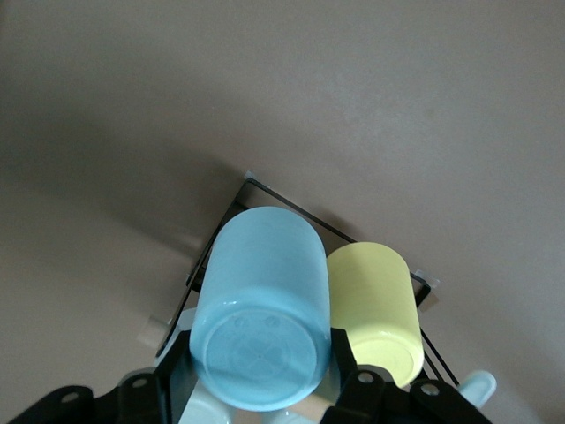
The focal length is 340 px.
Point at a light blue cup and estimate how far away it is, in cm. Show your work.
Pixel: (261, 342)
Edge pixels: (197, 308), (328, 308)
Size in the image = 328 - 197 = 131 px
Real size ≈ 5.5 cm
Distance = focal length × real size / size in the image = 340 × 5.5 / 131 = 14.3 cm
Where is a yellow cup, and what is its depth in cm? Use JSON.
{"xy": [372, 295], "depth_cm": 23.3}
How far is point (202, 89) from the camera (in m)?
0.306
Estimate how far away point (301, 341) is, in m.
0.133
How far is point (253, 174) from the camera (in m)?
0.332
